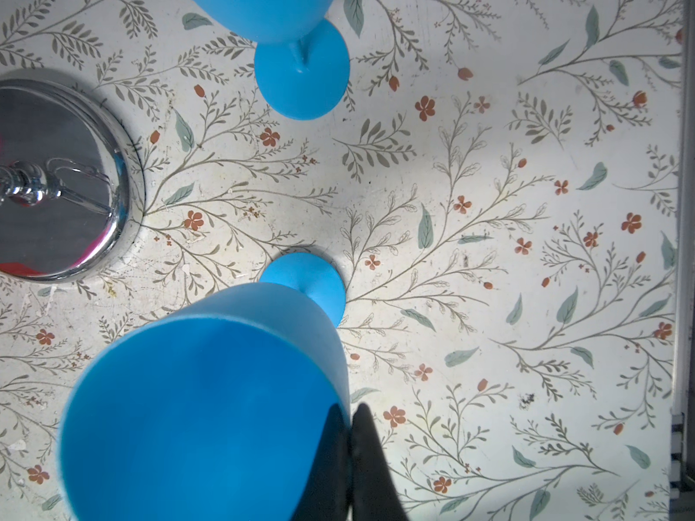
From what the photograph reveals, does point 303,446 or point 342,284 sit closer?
point 303,446

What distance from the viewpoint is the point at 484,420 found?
267mm

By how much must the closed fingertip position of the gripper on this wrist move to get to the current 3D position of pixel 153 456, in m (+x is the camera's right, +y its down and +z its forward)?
(-0.072, 0.020, 0.016)

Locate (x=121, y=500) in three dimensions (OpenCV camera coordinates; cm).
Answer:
(-7.3, 7.2, 9.6)

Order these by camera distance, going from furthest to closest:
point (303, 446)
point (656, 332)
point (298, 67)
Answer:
point (656, 332)
point (298, 67)
point (303, 446)

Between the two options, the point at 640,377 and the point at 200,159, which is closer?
the point at 200,159

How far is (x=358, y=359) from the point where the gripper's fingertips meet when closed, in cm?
16.8

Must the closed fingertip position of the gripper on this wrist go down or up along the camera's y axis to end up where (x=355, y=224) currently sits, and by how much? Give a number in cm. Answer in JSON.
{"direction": "up", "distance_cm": 7.7}

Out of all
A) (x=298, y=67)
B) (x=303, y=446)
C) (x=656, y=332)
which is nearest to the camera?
(x=303, y=446)

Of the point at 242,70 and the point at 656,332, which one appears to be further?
the point at 656,332

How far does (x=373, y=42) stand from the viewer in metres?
0.227

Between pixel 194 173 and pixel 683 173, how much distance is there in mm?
407

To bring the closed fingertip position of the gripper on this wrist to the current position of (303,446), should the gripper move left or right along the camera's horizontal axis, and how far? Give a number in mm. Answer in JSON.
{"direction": "left", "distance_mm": 19}

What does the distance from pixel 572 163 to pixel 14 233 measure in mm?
447

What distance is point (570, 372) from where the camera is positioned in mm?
261

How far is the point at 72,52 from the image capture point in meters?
0.228

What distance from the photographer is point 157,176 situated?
0.787ft

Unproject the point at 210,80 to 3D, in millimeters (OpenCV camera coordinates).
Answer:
(-108, -134, 230)

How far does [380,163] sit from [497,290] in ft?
0.469

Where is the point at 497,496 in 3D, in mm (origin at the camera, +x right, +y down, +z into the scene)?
(141, 206, 276)

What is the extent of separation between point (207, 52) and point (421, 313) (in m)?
0.264

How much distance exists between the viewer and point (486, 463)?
0.272 meters

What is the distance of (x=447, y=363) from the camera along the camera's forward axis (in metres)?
0.260

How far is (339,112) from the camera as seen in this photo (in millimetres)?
234

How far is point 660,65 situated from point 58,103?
0.466 metres

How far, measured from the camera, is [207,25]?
225 millimetres

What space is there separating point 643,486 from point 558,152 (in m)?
0.302
